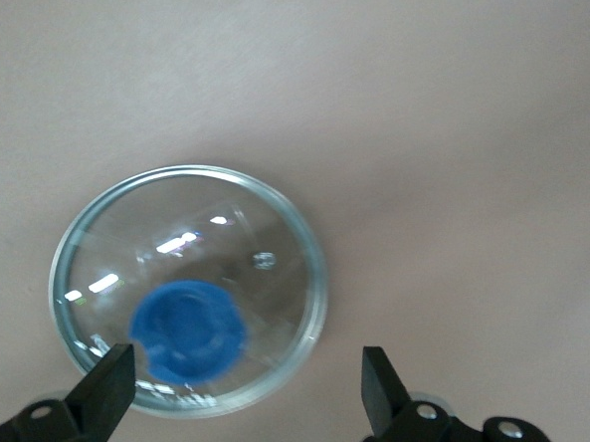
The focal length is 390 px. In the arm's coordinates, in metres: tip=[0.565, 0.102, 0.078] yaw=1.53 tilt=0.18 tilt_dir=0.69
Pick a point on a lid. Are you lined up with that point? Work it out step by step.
Lid: at (190, 263)
Going straight down, the gripper lands at: (242, 274)
Offset right in the picture ≈ -0.032 m
Offset up in the picture ≈ 0.010 m
Picture right, in the arm's axes = (cos(yaw), sin(yaw)) = (cos(1.53), sin(1.53)) = (0.041, 0.999)
Picture up, in the arm's axes = (-sin(yaw), cos(yaw)) = (-0.999, 0.041)
Move = offset right × picture right + offset up × picture up = -0.032 × (0.041, 0.999) + 0.010 × (-0.999, 0.041) = (-0.011, -0.032) m
Goal = tip + move = (0.565, 0.102) + (-0.011, -0.032) = (0.554, 0.070) m
Distance to move = √((-0.011)² + (-0.032)²) = 0.034 m
Lined up (within 0.02 m)? 0.034 ≥ 0.02, so no
